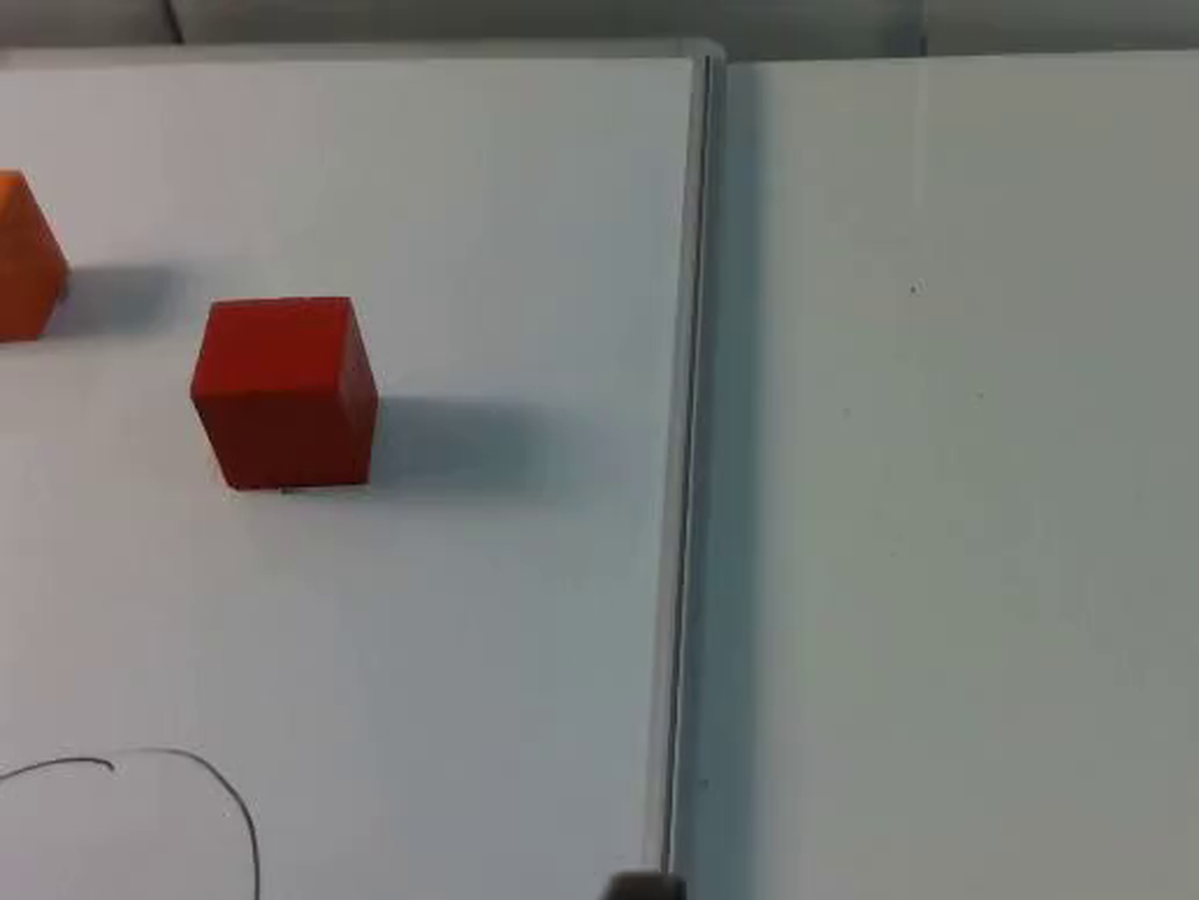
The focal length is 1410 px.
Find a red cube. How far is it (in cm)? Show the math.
Position in the image: (281, 388)
Edge pixels: (280, 299), (287, 484)
Apparent size = √((287 − 280)² + (484 − 299)²) = 185 px
Actual size ≈ 6.7 cm
Depth = focal length × actual size ÷ apparent size = 1410 × 6.7 ÷ 185 = 51.1 cm
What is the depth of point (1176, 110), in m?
0.696
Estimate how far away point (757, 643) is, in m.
0.485
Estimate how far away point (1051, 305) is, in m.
0.600
